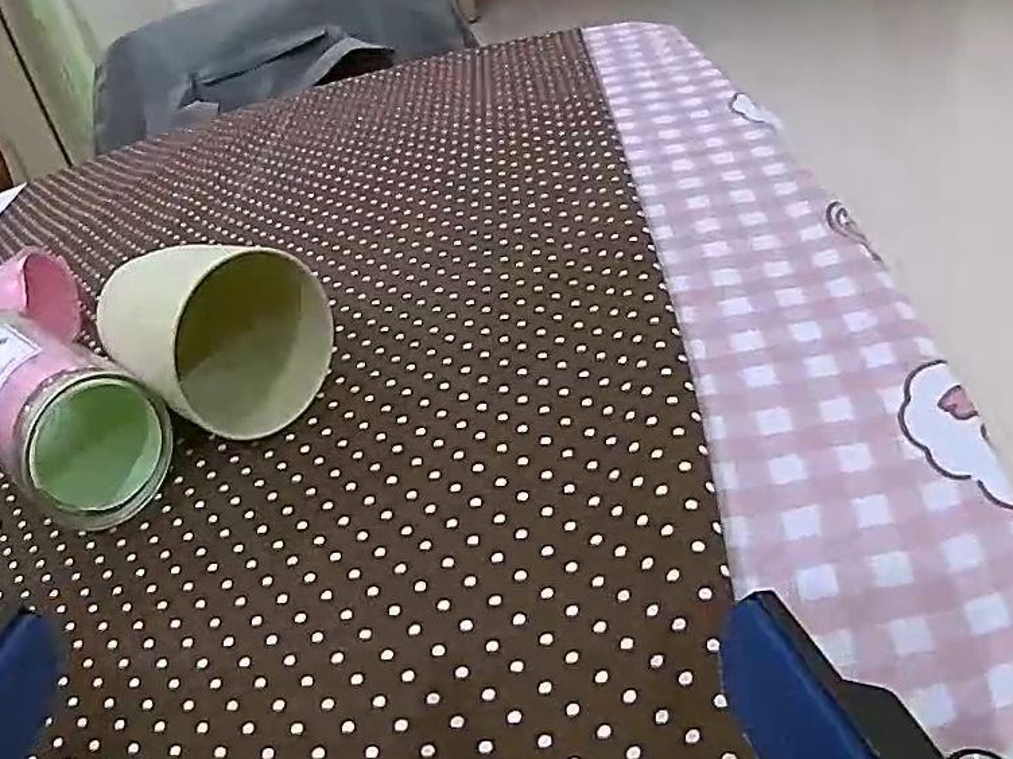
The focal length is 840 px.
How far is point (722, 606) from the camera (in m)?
0.213
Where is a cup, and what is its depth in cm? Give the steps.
Pixel: (222, 327)
Opposite edges: (103, 342), (332, 342)
Apparent size = 332 - 103 = 229 px
True size ~ 10.2 cm
Distance from the camera = focal length * true size / apparent size = 840 * 10.2 / 229 = 37.4 cm
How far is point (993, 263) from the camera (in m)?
1.338
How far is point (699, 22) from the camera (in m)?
2.816
